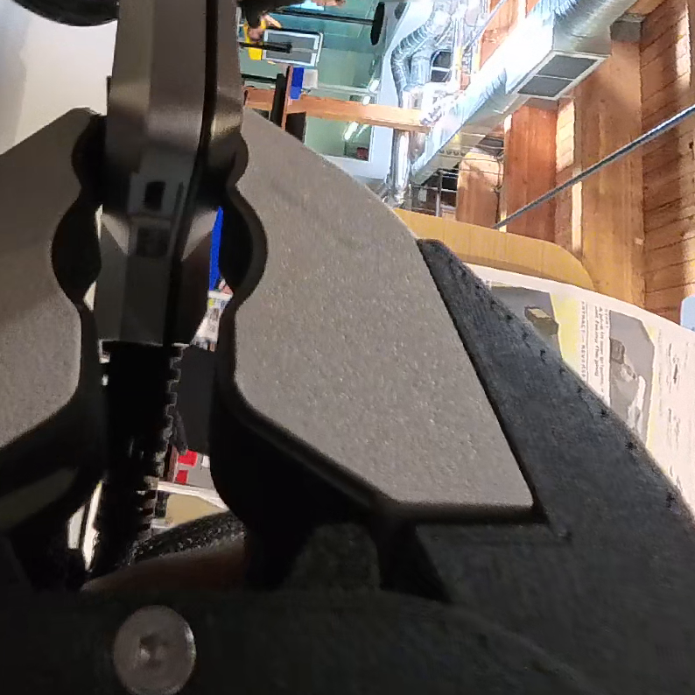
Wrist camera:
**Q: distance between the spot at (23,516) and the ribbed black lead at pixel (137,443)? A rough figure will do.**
They're about 5 centimeters apart.

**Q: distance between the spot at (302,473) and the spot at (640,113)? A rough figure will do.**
They're about 566 centimeters apart.

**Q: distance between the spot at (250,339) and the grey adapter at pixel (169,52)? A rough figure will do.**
They're about 4 centimeters apart.

